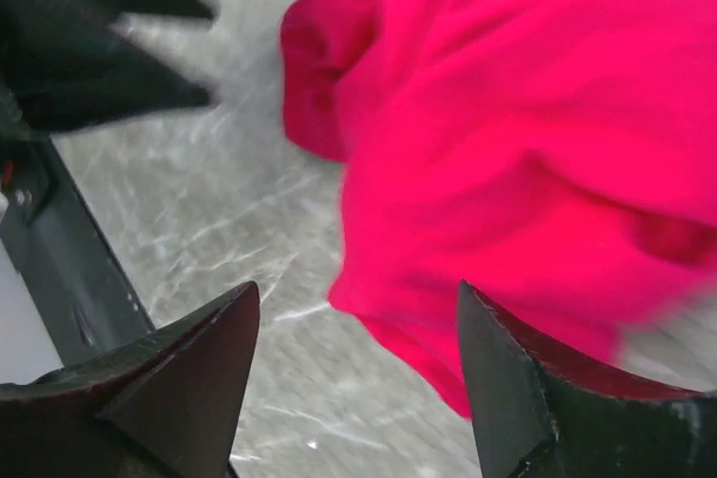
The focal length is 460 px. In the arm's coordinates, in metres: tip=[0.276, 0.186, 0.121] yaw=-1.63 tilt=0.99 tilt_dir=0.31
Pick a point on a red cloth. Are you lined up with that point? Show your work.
Red cloth: pixel (529, 114)
Spot straight below the gripper: (417, 283)
Offset right in the picture ≈ 0.046 m
Offset up in the picture ≈ 0.062 m
Picture right, in the arm's axes = (cos(yaw), sin(yaw)) = (cos(-1.63), sin(-1.63)) = (-0.059, -0.998)
Picture up, in the arm's axes = (-sin(yaw), cos(yaw)) = (0.998, -0.059)
Move = offset right × picture right + offset up × picture up = 0.046 × (-0.059, -0.998) + 0.062 × (0.998, -0.059) = (0.059, -0.050) m
Target = tip + move = (0.276, 0.186) + (0.059, -0.050) = (0.335, 0.136) m
Length of the move = √(0.059² + (-0.050)²) = 0.077 m
Lined up (within 0.02 m)? 0.077 ≥ 0.02, so no
